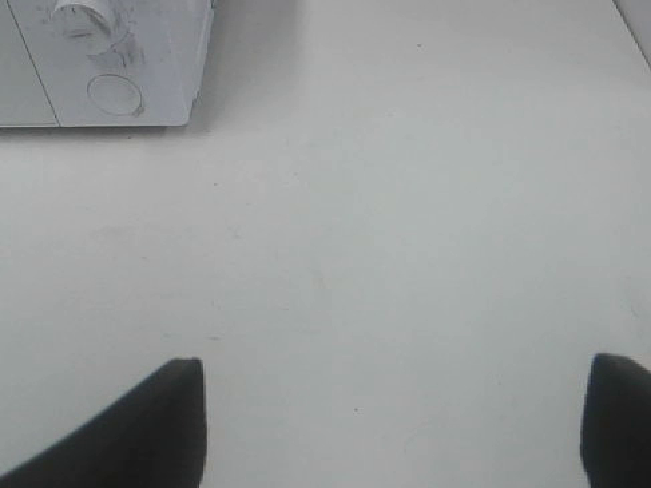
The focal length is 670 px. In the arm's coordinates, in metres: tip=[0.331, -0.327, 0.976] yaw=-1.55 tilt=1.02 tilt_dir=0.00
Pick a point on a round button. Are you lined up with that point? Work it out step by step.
Round button: at (112, 95)
Going straight down, the gripper lands: below the picture
Error right in the picture ~ -0.182 m
Error up in the picture ~ 0.317 m
Picture right, in the arm's axes = (cos(yaw), sin(yaw)) = (cos(-1.55), sin(-1.55)) = (0.021, -1.000)
Picture up, in the arm's axes = (-sin(yaw), cos(yaw)) = (1.000, 0.021)
Move = error right * picture right + error up * picture up = -0.182 * (0.021, -1.000) + 0.317 * (1.000, 0.021) = (0.313, 0.189) m
New position = tip + move = (0.331, -0.327) + (0.313, 0.189) = (0.644, -0.138) m
Length of the move = sqrt(0.313**2 + 0.189**2) = 0.366 m
Lined up (within 0.02 m)? 0.366 >= 0.02, so no
